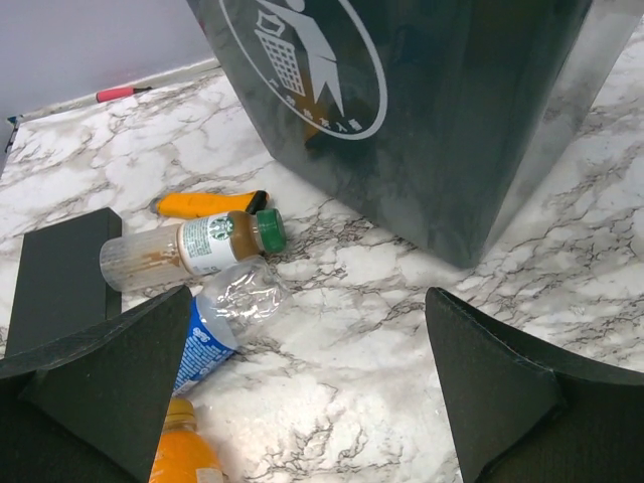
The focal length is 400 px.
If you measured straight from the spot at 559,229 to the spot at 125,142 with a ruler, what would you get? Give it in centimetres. 51.9
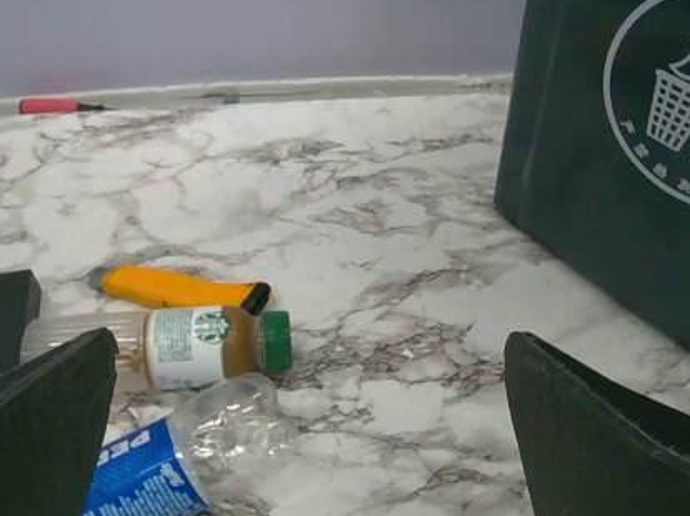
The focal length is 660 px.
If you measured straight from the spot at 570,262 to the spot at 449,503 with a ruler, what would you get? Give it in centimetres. 21.5
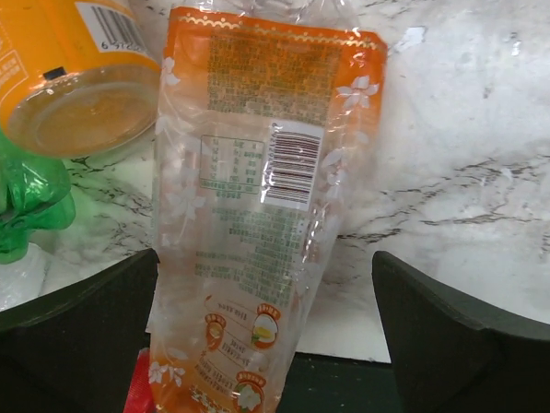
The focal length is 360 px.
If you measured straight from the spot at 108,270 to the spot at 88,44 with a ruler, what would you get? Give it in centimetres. 7.5
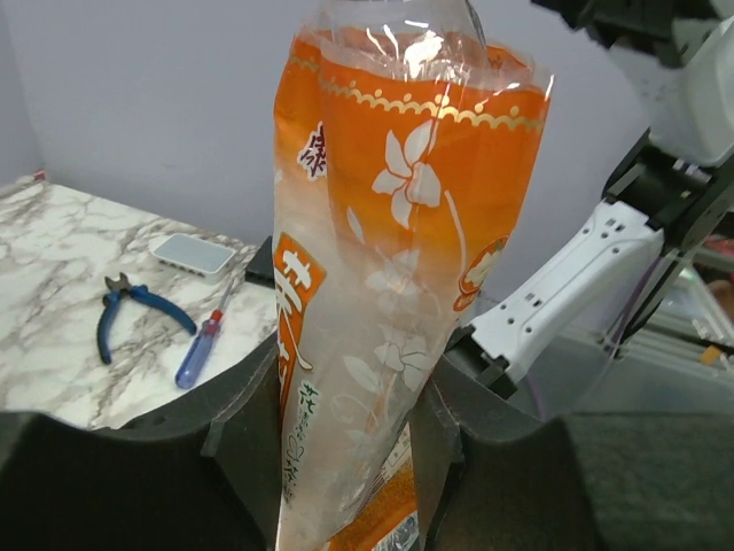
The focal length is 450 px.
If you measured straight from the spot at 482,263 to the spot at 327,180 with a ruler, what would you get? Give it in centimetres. 3.3
